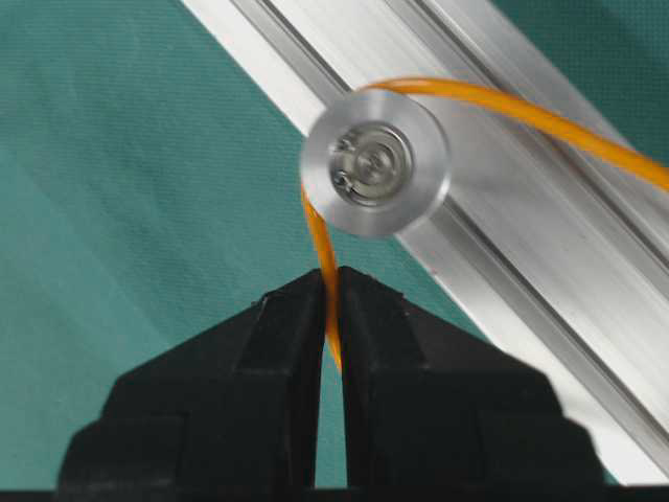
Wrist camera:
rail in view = true
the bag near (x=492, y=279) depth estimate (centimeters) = bag not visible
